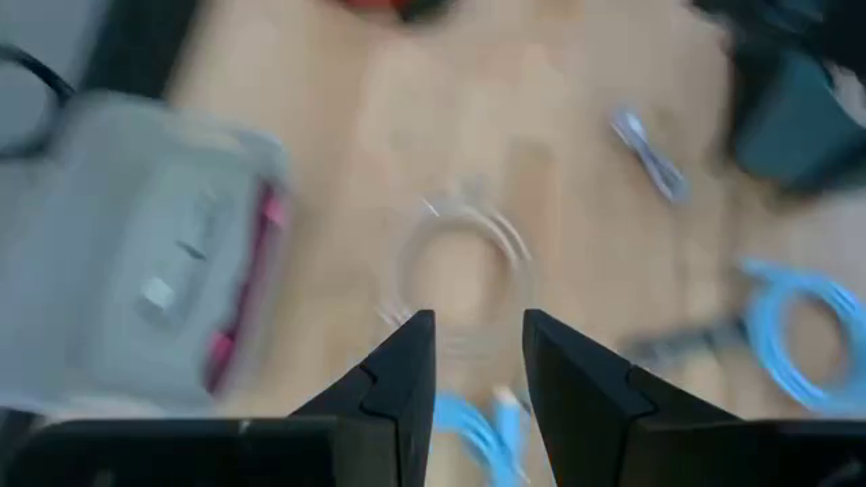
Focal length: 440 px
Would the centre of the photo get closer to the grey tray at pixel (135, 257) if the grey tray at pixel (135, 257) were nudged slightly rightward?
yes
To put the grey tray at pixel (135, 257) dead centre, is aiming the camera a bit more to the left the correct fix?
yes
